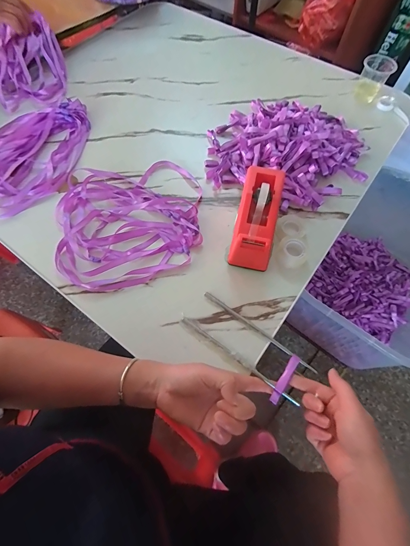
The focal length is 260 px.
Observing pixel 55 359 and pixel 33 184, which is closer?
pixel 55 359

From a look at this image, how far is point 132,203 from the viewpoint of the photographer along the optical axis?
457mm

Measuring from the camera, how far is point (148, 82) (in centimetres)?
63.3

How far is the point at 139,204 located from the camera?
0.454 m

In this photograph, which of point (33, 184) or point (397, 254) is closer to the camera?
point (33, 184)

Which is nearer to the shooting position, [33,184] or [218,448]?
[33,184]

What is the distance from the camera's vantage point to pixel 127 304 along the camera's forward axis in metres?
0.391

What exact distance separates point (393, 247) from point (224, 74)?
3.867 ft

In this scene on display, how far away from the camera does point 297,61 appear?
2.150 ft

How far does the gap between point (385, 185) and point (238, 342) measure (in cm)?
137.2

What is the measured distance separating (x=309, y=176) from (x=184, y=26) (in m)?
0.623

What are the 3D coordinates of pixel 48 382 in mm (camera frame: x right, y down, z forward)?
(-174, 122, 291)

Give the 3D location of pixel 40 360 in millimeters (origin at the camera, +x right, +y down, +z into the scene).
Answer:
(-183, 97, 294)

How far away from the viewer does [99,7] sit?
742 mm

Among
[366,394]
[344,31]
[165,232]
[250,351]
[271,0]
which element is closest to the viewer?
[250,351]

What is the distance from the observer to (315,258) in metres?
0.414

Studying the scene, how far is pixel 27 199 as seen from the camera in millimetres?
467

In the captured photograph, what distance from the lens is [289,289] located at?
0.398 meters

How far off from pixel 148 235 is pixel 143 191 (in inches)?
3.74

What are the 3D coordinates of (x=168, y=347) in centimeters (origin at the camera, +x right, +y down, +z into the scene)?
(-5.2, 10.5, 36.6)

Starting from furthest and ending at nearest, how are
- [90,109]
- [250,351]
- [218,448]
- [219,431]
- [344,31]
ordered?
1. [344,31]
2. [218,448]
3. [90,109]
4. [250,351]
5. [219,431]

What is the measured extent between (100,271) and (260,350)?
0.261 meters

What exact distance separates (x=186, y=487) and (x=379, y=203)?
1.468m
